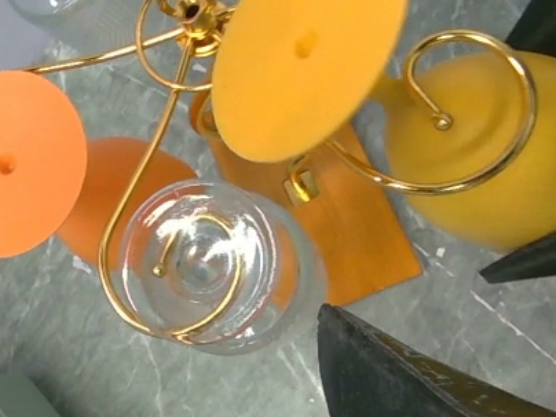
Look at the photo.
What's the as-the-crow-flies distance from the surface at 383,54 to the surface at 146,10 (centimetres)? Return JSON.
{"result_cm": 14.6}
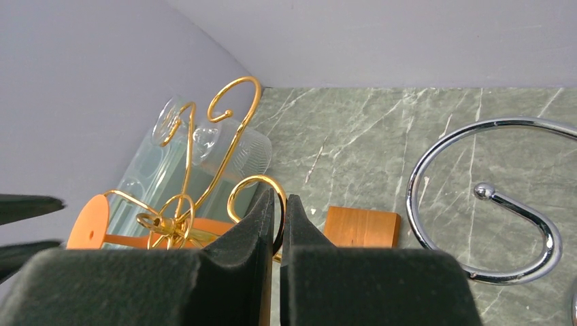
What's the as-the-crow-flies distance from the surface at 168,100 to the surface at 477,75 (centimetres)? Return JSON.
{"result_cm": 62.3}
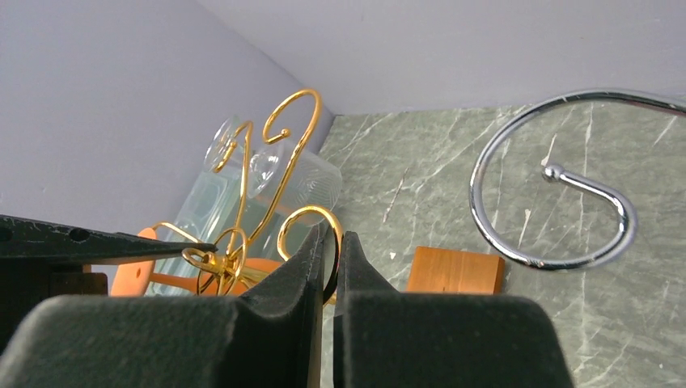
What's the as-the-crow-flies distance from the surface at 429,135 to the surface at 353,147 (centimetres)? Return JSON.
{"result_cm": 19.0}
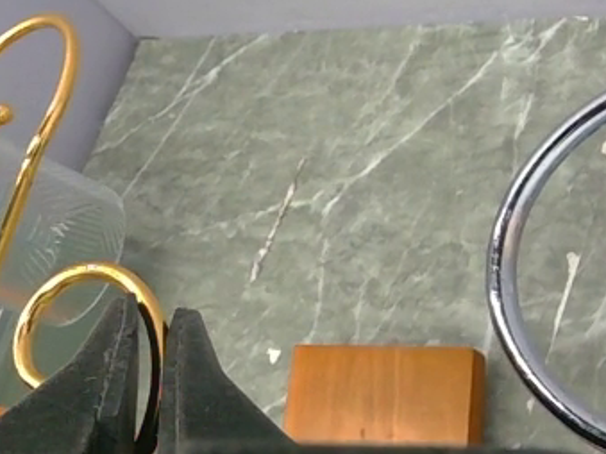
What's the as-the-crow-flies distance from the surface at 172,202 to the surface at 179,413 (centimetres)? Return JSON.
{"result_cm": 60.3}
